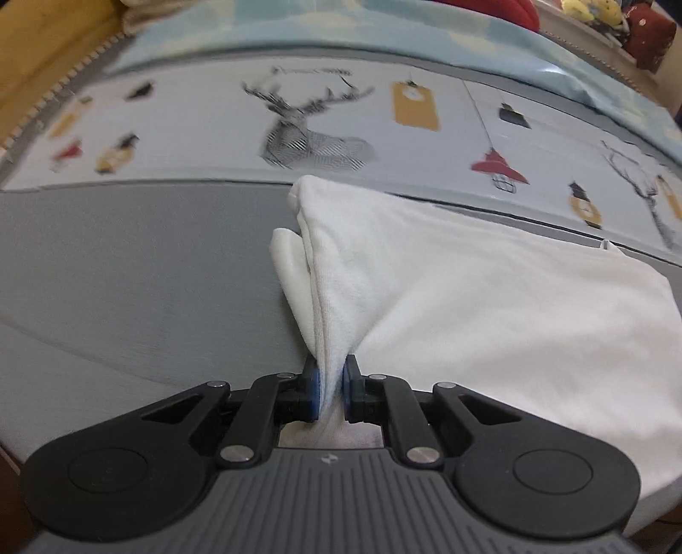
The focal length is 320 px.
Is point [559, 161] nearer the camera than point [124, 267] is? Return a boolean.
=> False
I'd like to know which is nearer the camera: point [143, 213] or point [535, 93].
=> Point [143, 213]
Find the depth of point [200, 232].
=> 10.2 in
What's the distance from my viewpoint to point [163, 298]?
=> 9.1 in
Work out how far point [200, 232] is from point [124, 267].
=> 3.2 in
